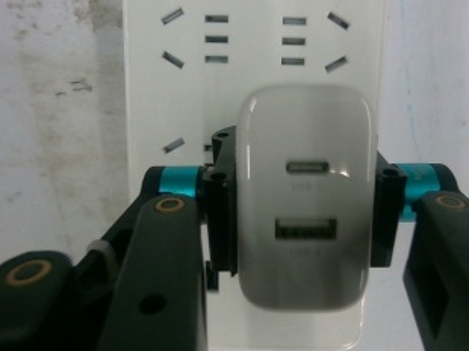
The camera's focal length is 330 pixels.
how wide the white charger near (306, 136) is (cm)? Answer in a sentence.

The real-world width of the white charger near (306, 136) is close to 3 centimetres.

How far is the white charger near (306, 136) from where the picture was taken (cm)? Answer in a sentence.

The z-distance from the camera to the white charger near (306, 136) is 8 centimetres.

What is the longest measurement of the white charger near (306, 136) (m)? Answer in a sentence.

Lengthwise, the white charger near (306, 136) comes in at around 0.06 metres.

